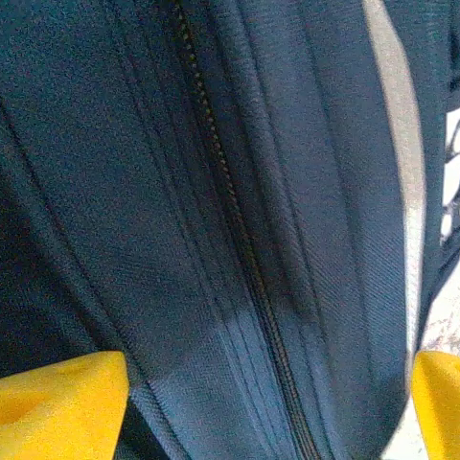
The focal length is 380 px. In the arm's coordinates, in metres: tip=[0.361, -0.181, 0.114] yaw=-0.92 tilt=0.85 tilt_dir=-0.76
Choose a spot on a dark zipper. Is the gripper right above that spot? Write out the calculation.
Dark zipper: at (303, 440)
Where the gripper would land: (67, 249)
Gap right in the picture ≈ 0.019 m
Gap up in the picture ≈ -0.040 m
Picture right, in the arm's axes = (cos(yaw), sin(yaw)) = (cos(-0.92), sin(-0.92)) = (0.606, -0.796)
Picture up, in the arm's axes = (-sin(yaw), cos(yaw)) = (0.796, 0.606)
Move = gap right * picture right + gap up * picture up = 0.019 * (0.606, -0.796) + (-0.040) * (0.796, 0.606) = (-0.020, -0.039) m
Goal = tip + move = (0.361, -0.181) + (-0.020, -0.039) = (0.341, -0.220) m
Distance to move = sqrt((-0.020)^2 + (-0.039)^2) = 0.044 m
Lined up (within 0.02 m)? 0.044 >= 0.02, so no
